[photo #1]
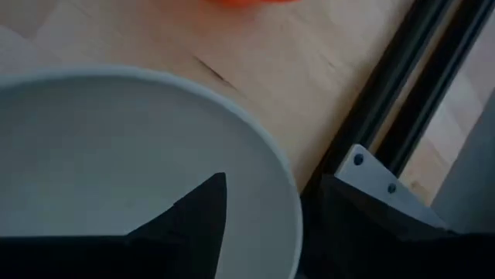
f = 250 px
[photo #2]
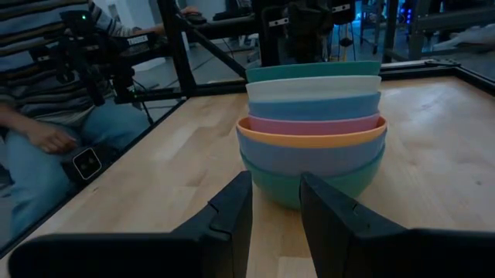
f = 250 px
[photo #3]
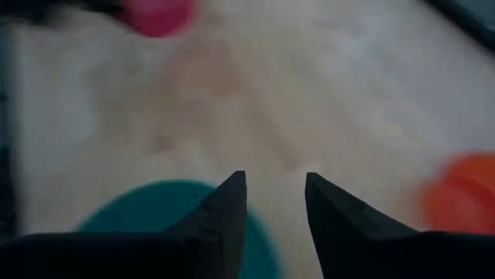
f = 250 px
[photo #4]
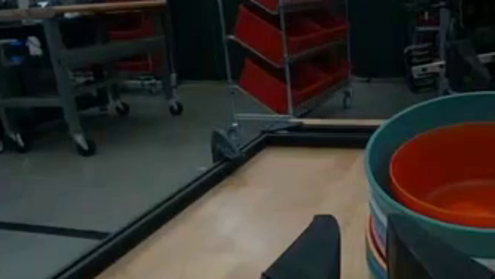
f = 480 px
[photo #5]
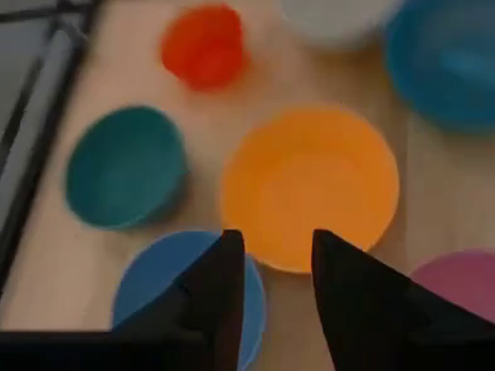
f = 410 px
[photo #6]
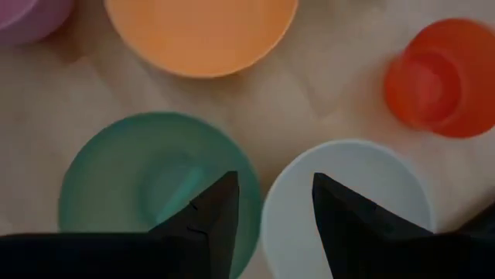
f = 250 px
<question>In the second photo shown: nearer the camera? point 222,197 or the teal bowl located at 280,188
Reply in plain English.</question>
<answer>Between the teal bowl located at 280,188 and point 222,197, the nearer to the camera turns out to be point 222,197.</answer>
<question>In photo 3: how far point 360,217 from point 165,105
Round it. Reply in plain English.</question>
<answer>Point 360,217 and point 165,105 sit about 37 cm from each other.</answer>
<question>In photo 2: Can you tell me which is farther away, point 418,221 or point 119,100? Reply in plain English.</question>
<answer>Of point 418,221 and point 119,100, the one sitting further away is point 119,100.</answer>
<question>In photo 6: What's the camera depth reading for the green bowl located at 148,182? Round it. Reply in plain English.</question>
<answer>The green bowl located at 148,182 sits 26 cm from the camera.</answer>
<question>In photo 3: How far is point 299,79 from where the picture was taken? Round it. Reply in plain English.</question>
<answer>Along the camera's viewing axis, point 299,79 is 40 cm out.</answer>
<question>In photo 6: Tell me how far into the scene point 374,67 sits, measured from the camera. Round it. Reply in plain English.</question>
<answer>Point 374,67 appears at a camera distance of 29 cm.</answer>
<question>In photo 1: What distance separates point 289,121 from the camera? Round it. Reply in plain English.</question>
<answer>The distance from the camera to point 289,121 is 20 cm.</answer>
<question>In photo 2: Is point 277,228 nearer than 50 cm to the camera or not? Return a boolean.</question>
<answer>true</answer>
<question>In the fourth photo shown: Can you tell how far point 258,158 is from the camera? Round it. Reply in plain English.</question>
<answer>Point 258,158 has a depth from the camera of 80 cm.</answer>
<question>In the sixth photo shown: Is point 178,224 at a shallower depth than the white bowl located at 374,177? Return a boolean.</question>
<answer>true</answer>
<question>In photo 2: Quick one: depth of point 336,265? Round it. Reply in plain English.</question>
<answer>The z-distance from the camera to point 336,265 is 7 cm.</answer>
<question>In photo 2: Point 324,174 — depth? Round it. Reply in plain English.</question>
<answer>Looking through the camera, point 324,174 is about 23 cm away.</answer>
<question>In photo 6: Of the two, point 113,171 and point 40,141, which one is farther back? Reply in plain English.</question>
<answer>Between point 113,171 and point 40,141, the object deeper in the scene is point 40,141.</answer>
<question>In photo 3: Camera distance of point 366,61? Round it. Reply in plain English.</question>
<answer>In camera coordinates, point 366,61 has a depth of 41 cm.</answer>
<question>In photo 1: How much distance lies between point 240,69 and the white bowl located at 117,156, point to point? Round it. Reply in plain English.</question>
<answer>Going straight from point 240,69 to the white bowl located at 117,156 covers 10 cm.</answer>
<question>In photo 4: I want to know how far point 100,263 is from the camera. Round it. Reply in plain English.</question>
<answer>The camera sees point 100,263 at a depth of 52 cm.</answer>
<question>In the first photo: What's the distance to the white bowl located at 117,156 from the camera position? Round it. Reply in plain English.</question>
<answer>The camera sees the white bowl located at 117,156 at a depth of 15 cm.</answer>
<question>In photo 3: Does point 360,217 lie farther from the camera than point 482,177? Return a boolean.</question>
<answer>false</answer>
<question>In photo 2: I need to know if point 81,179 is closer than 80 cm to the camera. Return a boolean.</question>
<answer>true</answer>
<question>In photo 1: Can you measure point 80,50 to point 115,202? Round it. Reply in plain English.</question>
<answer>The vector from point 80,50 to point 115,202 has a length of 9 cm.</answer>
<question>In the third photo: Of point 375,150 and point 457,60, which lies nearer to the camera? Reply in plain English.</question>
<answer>For point 375,150 versus point 457,60, closer to the camera is point 375,150.</answer>
